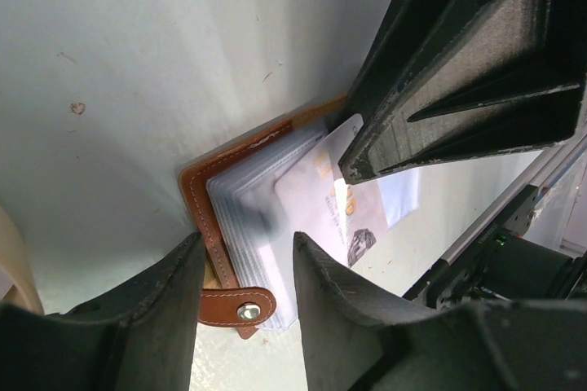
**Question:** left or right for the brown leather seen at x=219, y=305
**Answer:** left

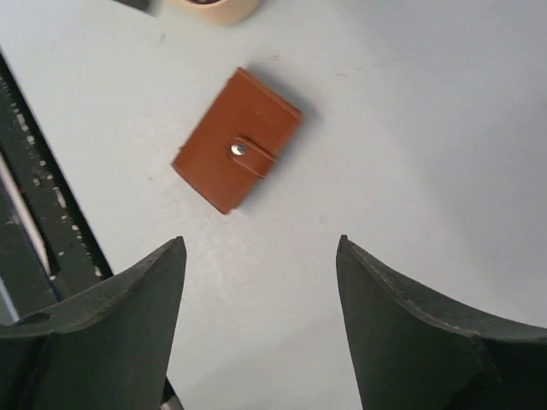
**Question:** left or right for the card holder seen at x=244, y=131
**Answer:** left

